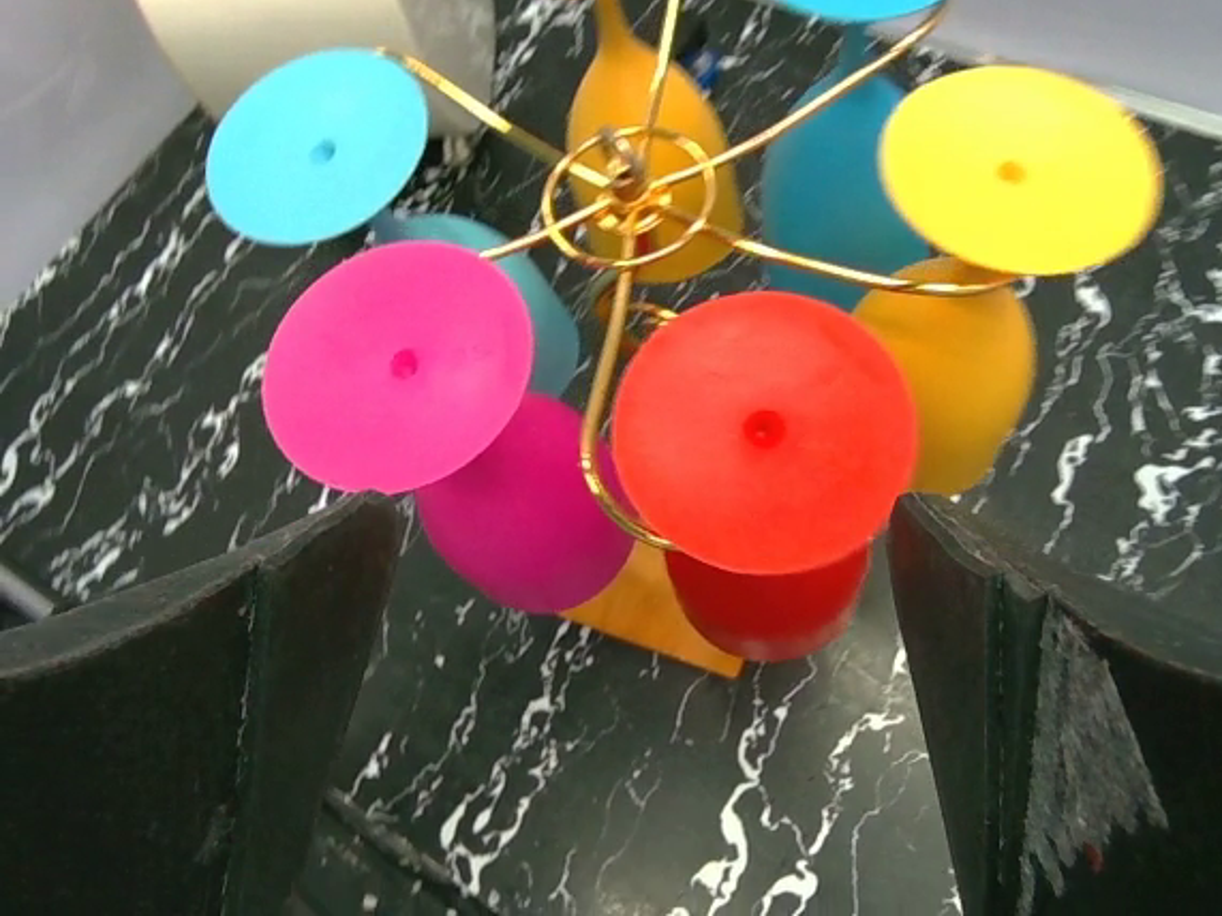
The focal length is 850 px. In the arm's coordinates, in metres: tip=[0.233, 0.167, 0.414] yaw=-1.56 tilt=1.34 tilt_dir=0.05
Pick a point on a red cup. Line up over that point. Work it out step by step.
Red cup: at (767, 617)
Spot straight below the gripper: (762, 729)
Offset right in the image ≈ 0.015 m
Offset up in the image ≈ 0.014 m
Image right, in the arm's axes = (cos(yaw), sin(yaw)) = (cos(-1.56), sin(-1.56)) = (0.011, -1.000)
Image up, in the arm's axes = (-sin(yaw), cos(yaw)) = (1.000, 0.011)
Move = offset right · image right + offset up · image up = 0.015 · (0.011, -1.000) + 0.014 · (1.000, 0.011) = (0.014, -0.015) m
Target = tip + move = (0.233, 0.167) + (0.014, -0.015) = (0.247, 0.152) m
Length of the move = √(0.014² + (-0.015)²) = 0.021 m
Lined up already (within 0.02 m)? 0.021 ≥ 0.02, so no
